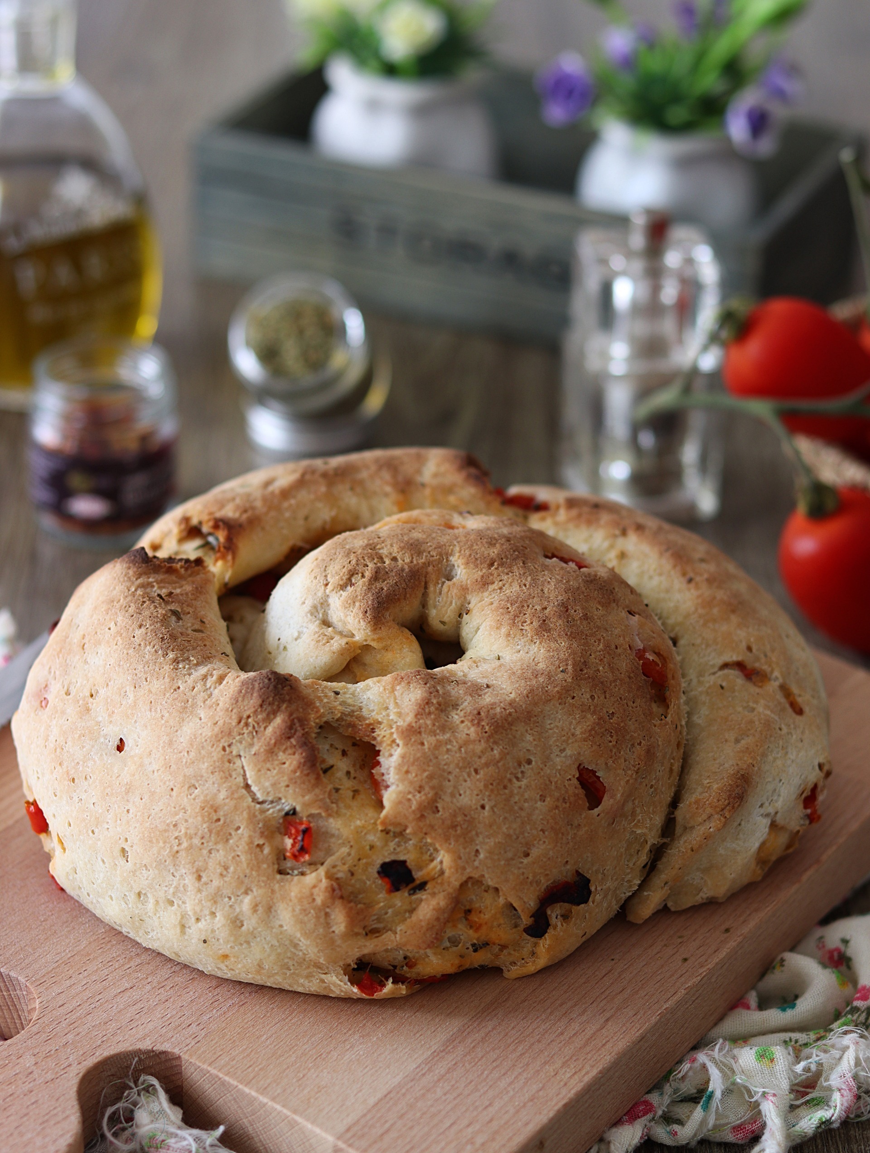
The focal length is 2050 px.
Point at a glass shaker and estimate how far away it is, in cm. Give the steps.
Position in the image: (633, 361)
Edges: (640, 211), (646, 511)
Apparent size = √((646 - 640)² + (511 - 211)²) = 300 px
Real size ≈ 11.3 cm
Depth = focal length × real size / apparent size = 2050 × 11.3 / 300 = 77.2 cm
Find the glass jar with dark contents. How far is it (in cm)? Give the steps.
Position in the image: (102, 441)
Edges: (94, 547), (108, 337)
Apparent size = √((108 - 94)² + (547 - 337)²) = 210 px
Real size ≈ 7.7 cm
Depth = focal length × real size / apparent size = 2050 × 7.7 / 210 = 75.2 cm
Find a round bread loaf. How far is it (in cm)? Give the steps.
Position in the image: (412, 726)
Edges: (20, 744), (820, 709)
Apparent size = √((820 - 20)² + (744 - 709)²) = 801 px
Real size ≈ 21.6 cm
Depth = focal length × real size / apparent size = 2050 × 21.6 / 801 = 55.3 cm
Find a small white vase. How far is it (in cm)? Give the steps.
Position in the image: (401, 122)
Edges: (318, 104), (493, 141)
Apparent size = √((493 - 318)² + (141 - 104)²) = 179 px
Real size ≈ 7.7 cm
Depth = focal length × real size / apparent size = 2050 × 7.7 / 179 = 88.2 cm
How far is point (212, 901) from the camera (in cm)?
53.5
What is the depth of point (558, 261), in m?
0.847
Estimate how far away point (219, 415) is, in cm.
84.3
